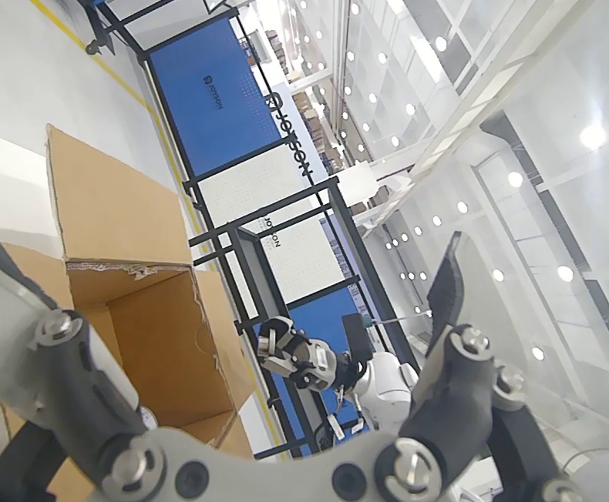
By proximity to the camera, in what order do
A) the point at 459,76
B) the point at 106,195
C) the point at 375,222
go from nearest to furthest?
1. the point at 106,195
2. the point at 459,76
3. the point at 375,222

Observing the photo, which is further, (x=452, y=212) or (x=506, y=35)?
(x=452, y=212)

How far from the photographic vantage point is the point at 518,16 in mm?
4154

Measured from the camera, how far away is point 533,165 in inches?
202.70

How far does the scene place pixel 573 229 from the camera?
15.803 ft

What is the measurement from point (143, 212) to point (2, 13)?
1.99 m

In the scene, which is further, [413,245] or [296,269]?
[413,245]

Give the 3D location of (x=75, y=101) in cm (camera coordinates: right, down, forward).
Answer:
(-133.1, -87.0, 195.8)

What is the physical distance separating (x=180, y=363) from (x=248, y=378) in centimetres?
15.5

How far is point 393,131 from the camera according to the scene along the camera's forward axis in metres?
5.86

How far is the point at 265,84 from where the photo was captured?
3.44 m

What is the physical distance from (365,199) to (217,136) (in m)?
2.99

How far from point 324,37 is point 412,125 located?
6.208ft

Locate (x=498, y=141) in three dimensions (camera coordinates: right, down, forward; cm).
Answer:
(287.9, -162.8, 552.8)

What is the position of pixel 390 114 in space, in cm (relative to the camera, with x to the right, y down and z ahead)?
(136.1, -215.5, 577.1)

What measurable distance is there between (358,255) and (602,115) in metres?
4.78

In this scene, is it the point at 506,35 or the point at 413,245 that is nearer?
the point at 506,35

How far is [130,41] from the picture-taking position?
3.28 m

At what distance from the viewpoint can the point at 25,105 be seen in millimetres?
1497

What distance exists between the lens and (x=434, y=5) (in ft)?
14.70

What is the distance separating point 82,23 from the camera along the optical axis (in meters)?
2.42

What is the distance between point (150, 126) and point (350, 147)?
3.42 metres

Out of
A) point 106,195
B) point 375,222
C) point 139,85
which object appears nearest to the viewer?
point 106,195
